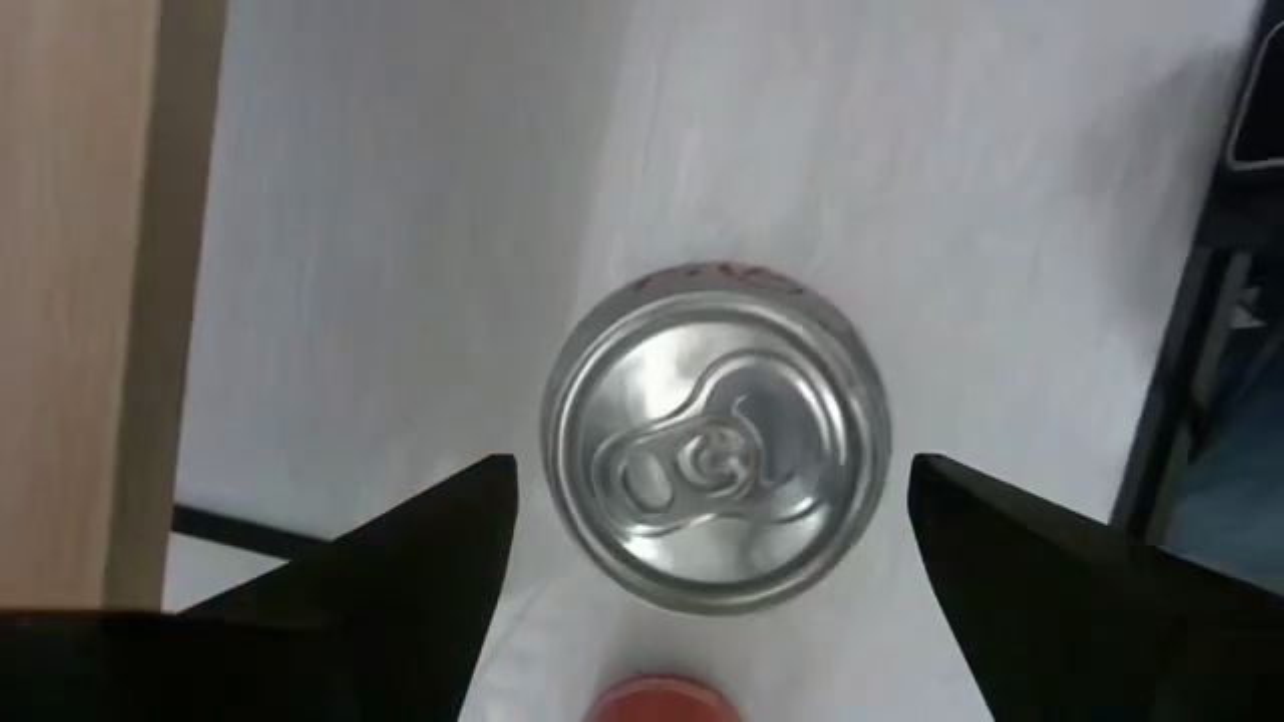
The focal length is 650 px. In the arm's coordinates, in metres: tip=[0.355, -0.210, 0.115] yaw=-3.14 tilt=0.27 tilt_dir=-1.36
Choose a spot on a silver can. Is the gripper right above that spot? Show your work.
Silver can: at (719, 428)
Spot straight below the gripper: (698, 401)
Gap right in the image ≈ 0.006 m
Gap up in the image ≈ -0.009 m
Image right, in the arm's axes = (cos(yaw), sin(yaw)) = (cos(-3.14), sin(-3.14)) = (-1.000, -0.002)
Image up, in the arm's axes = (-sin(yaw), cos(yaw)) = (0.002, -1.000)
Move = gap right * image right + gap up * image up = 0.006 * (-1.000, -0.002) + (-0.009) * (0.002, -1.000) = (-0.006, 0.009) m
New position = tip + move = (0.355, -0.210) + (-0.006, 0.009) = (0.349, -0.201) m
Length of the move = sqrt((-0.006)^2 + 0.009^2) = 0.011 m
Lined up (within 0.02 m)? 0.011 < 0.02, so yes
